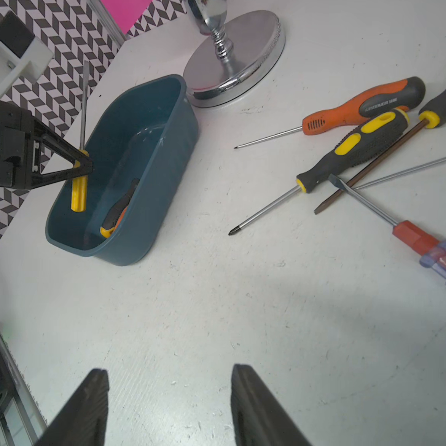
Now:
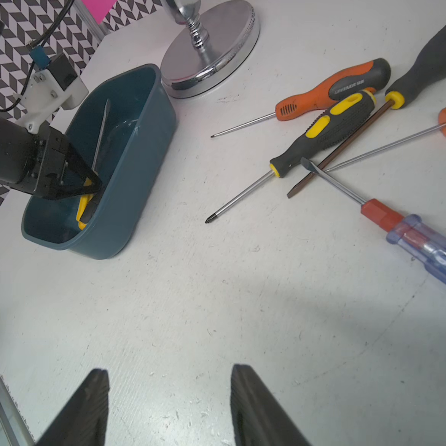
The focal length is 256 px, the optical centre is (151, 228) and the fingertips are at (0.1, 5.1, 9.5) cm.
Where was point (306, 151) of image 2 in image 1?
[334, 168]
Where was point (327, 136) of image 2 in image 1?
[357, 153]
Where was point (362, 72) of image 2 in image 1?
[395, 90]
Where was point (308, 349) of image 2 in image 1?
[335, 368]
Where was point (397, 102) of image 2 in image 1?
[432, 121]
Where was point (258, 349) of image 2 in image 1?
[284, 366]
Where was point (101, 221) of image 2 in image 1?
[125, 230]
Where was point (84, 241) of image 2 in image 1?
[108, 248]
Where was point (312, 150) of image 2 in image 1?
[341, 167]
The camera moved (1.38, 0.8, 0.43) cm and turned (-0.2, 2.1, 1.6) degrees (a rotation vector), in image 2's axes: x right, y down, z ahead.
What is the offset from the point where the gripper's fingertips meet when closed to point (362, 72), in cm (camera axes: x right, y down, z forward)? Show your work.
Same point in image 1: (395, 90)
Lens distortion: small, but non-square pixels can throw off triangulation
Depth: about 19.5 cm
Right of the camera: about 16.1 cm
Down from the camera: about -11.2 cm
Offset = (right, down, depth) - fingertips = (16.1, -11.2, 19.5) - (0.1, 5.1, 9.5) = (16.0, -16.3, 10.0) cm
Between the fingers? no
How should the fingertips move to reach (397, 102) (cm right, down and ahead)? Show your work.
Same point in image 1: (432, 121)
Lens distortion: small, but non-square pixels can throw off triangulation
Depth: about 18.5 cm
Right of the camera: about 17.8 cm
Down from the camera: about -8.7 cm
Offset = (right, down, depth) - fingertips = (17.8, -8.7, 18.5) - (0.1, 5.1, 9.5) = (17.7, -13.8, 9.0) cm
Between the fingers? no
